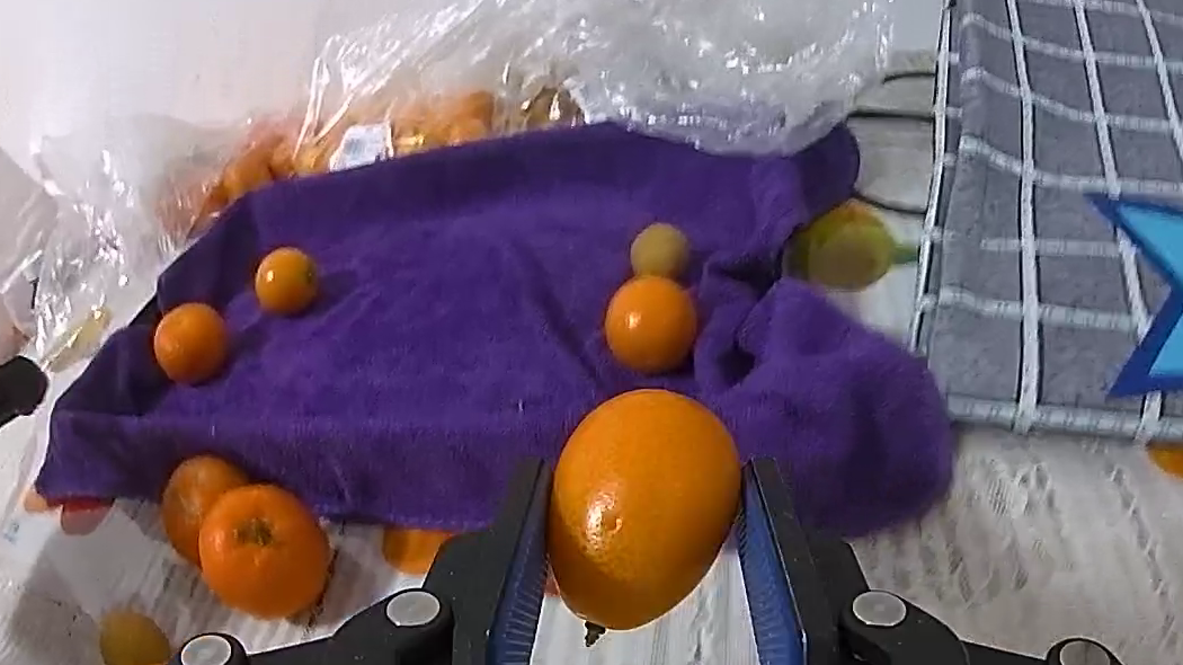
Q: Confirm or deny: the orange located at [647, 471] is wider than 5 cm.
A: no
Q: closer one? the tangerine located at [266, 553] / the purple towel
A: the tangerine
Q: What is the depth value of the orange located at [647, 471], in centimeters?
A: 10.6 cm
